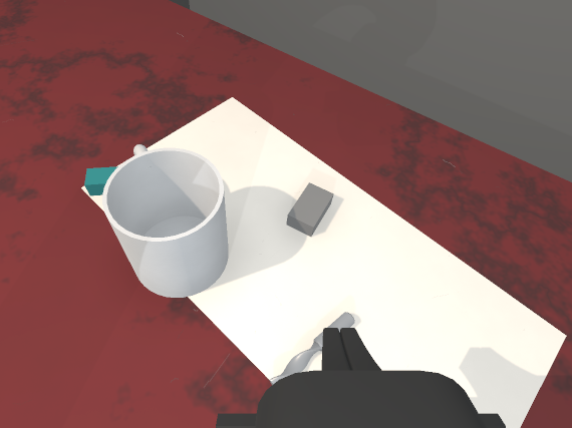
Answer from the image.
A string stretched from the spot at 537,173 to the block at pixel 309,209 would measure 0.273 meters.
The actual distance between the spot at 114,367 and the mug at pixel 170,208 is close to 0.138 meters.
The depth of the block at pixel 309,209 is 0.379 meters.
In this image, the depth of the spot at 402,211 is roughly 0.409 meters.
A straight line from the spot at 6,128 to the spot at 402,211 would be 0.428 meters long.
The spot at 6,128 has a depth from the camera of 0.430 meters.
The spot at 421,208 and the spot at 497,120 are 0.471 meters apart.
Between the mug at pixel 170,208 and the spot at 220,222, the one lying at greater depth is the mug at pixel 170,208.
